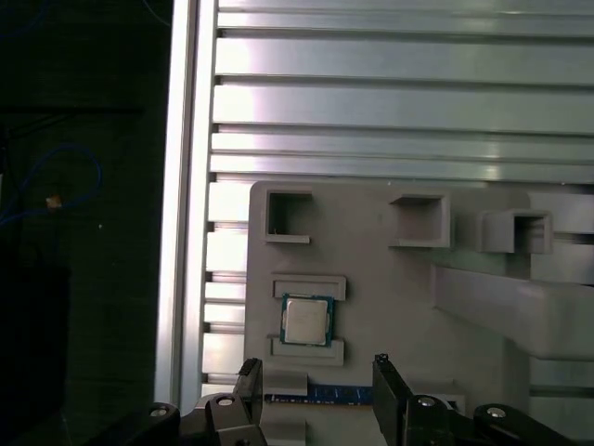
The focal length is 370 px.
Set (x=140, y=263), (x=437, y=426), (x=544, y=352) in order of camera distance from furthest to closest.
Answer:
(x=140, y=263) → (x=544, y=352) → (x=437, y=426)

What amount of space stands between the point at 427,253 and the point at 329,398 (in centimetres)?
13.0

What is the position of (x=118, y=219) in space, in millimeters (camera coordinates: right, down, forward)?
(-569, -24, 1161)

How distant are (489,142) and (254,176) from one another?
0.190 metres

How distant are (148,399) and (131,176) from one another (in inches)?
27.56

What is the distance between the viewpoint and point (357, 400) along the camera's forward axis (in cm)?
26.0

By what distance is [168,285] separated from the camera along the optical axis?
0.291 m

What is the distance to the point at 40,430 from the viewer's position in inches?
44.61

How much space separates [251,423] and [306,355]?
183 millimetres

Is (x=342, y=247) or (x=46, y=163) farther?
(x=46, y=163)

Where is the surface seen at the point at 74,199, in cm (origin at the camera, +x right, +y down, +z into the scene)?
(-71.4, -9.0, 116.7)

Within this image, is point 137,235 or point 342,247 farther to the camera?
point 137,235

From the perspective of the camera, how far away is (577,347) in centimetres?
14.1

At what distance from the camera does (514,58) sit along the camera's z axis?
0.293 meters

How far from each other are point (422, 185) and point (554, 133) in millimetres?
114

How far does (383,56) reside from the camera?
296 millimetres

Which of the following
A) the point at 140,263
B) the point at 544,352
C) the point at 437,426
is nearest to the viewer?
the point at 437,426

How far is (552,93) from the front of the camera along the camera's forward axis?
11.48 inches

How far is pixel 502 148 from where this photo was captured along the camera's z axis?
0.291 metres

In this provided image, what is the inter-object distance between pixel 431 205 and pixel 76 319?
1.223 m

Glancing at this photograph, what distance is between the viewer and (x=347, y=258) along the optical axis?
28.3cm

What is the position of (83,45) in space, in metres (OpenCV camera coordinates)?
(-0.699, -0.594, 1.183)

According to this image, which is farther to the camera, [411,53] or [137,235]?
[137,235]
